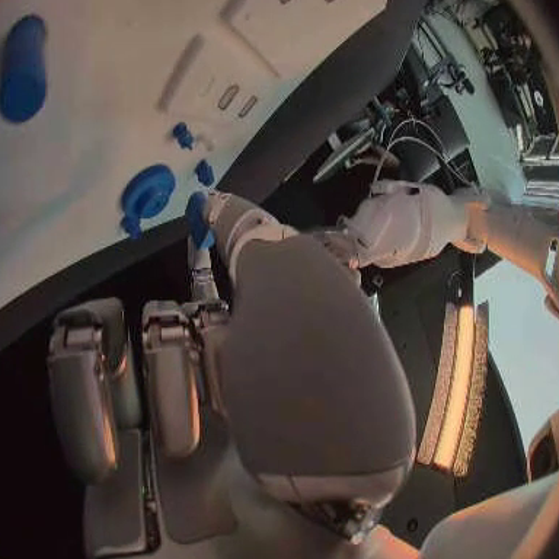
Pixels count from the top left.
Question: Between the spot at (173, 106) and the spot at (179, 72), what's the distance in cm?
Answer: 2.3 centimeters.

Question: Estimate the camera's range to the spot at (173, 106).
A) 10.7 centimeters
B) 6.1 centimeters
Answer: A

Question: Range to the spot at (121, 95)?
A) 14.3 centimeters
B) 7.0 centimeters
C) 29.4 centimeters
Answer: B

